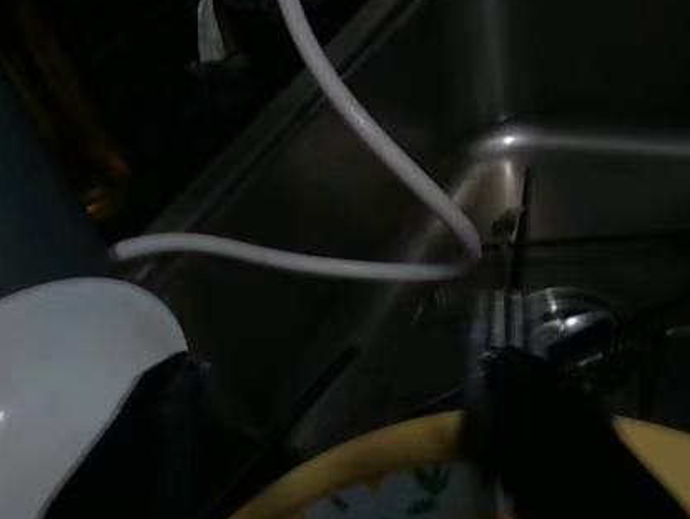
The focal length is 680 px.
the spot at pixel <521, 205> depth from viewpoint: 608 millimeters.
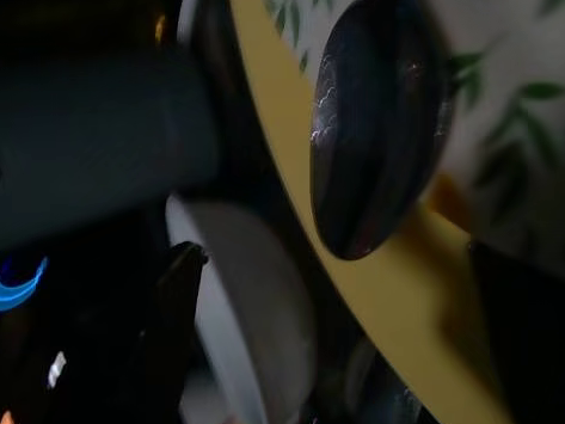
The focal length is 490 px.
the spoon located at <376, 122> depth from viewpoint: 98 millimeters.
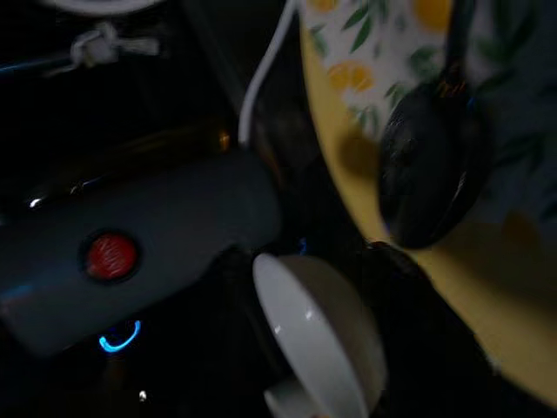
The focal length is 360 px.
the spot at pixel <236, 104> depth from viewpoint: 412 millimeters.
